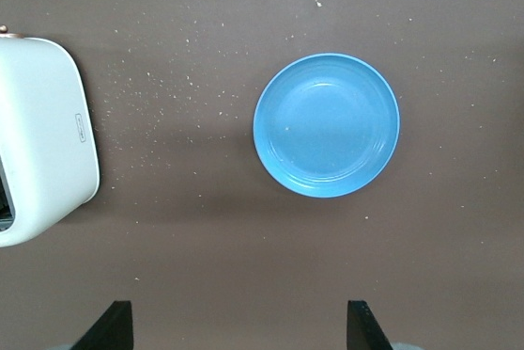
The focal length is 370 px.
To remove the white toaster from the shot by discarding one half, right or left, which half goes? Format: JSON
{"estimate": "left"}
Suppose the picture is shown in a mirror. Does the white toaster then appear on the right? Format: JSON
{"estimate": "yes"}
